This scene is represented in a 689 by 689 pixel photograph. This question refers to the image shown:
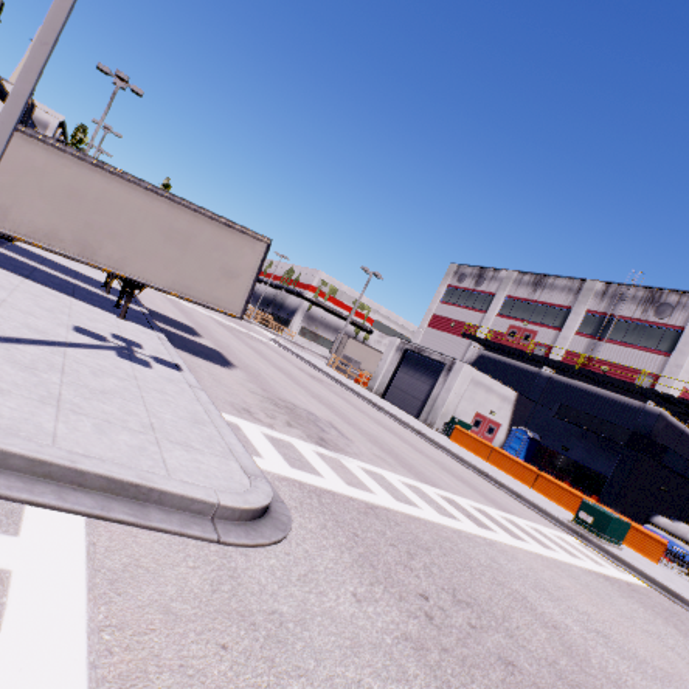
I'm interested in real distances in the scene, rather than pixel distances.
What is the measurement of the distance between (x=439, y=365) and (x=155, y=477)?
1230 inches

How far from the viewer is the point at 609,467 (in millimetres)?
31081

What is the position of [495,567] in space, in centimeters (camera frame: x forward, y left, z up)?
(952, -291, -430)

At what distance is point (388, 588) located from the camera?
20.4 ft

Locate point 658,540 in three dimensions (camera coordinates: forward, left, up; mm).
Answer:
(20280, -12790, -8030)

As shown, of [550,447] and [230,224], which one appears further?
[550,447]

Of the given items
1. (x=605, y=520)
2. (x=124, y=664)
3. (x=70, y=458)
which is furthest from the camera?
(x=605, y=520)

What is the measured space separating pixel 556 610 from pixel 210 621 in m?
7.18

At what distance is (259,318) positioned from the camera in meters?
76.8

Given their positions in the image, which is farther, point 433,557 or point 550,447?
point 550,447

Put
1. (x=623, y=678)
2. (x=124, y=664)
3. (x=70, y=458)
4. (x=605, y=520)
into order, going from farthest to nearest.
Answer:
1. (x=605, y=520)
2. (x=623, y=678)
3. (x=70, y=458)
4. (x=124, y=664)

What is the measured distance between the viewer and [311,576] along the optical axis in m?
5.55

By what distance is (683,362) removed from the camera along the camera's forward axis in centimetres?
3001

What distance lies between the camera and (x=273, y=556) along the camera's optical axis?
18.3ft

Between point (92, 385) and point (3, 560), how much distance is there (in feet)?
14.1

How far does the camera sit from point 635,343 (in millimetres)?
33128

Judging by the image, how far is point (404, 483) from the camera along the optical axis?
12996 mm

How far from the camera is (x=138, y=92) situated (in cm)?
2689

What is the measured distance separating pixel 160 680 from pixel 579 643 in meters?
7.06

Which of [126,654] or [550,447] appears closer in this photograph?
[126,654]

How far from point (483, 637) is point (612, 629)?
15.6ft

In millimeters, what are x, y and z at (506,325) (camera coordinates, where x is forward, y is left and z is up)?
(42348, -13714, 1563)

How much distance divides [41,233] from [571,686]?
49.4ft
